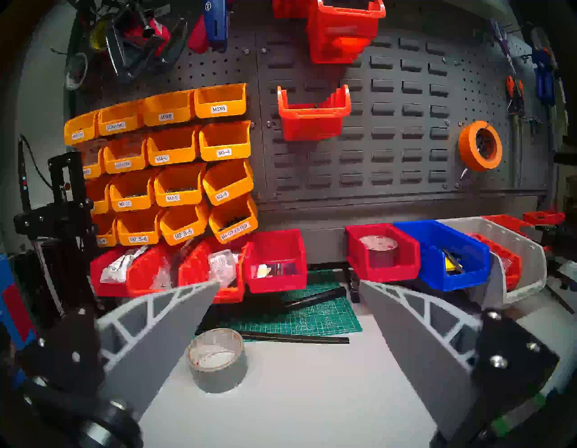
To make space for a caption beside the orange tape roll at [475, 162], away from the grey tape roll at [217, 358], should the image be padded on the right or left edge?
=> Right
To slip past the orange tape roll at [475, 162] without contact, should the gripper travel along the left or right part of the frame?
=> Left
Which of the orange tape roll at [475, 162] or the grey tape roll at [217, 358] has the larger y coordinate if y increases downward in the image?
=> The grey tape roll
